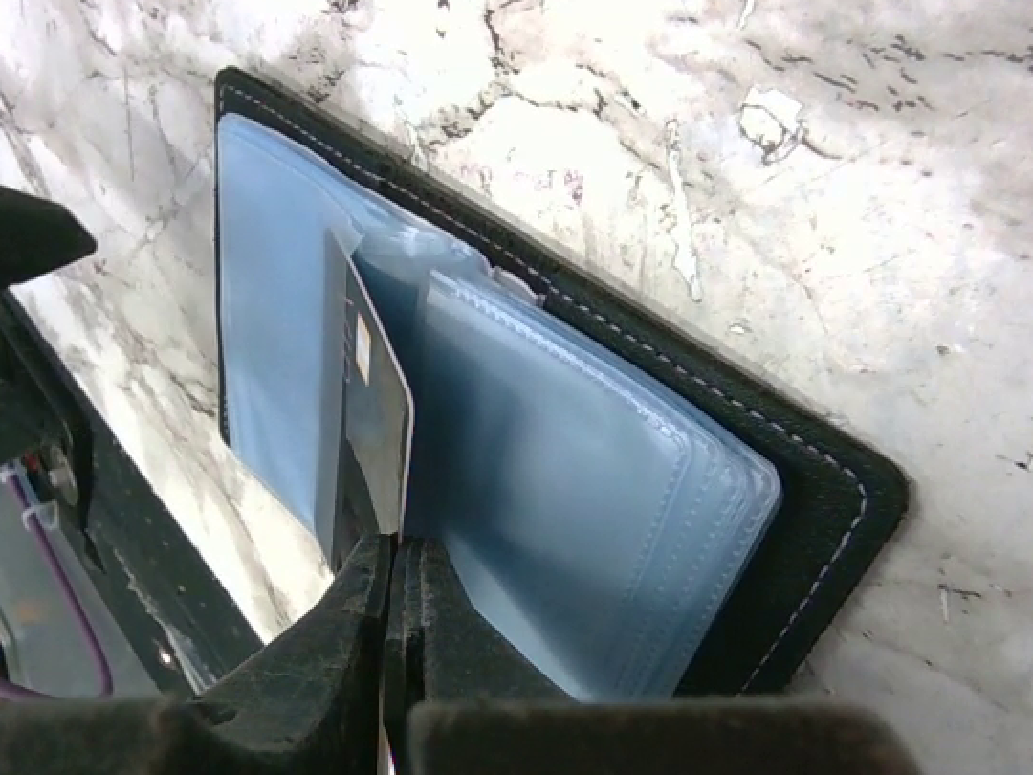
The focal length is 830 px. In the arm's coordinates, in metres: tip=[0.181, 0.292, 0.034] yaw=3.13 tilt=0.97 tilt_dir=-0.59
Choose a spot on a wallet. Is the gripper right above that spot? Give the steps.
Wallet: at (662, 517)
Going straight down, the gripper lands at: (492, 512)
Gap right in the picture ≈ 0.046 m
Gap up in the picture ≈ 0.022 m
Picture right, in the arm's axes = (cos(yaw), sin(yaw)) = (cos(3.13), sin(3.13)) = (-1.000, 0.012)
Picture up, in the arm's axes = (-sin(yaw), cos(yaw)) = (-0.012, -1.000)
Move = gap right * picture right + gap up * picture up = 0.046 * (-1.000, 0.012) + 0.022 * (-0.012, -1.000) = (-0.046, -0.021) m
Goal = tip + move = (0.181, 0.292) + (-0.046, -0.021) = (0.135, 0.271) m
Length of the move = sqrt((-0.046)^2 + (-0.021)^2) = 0.051 m
Lined up (within 0.02 m)? 0.051 >= 0.02, so no
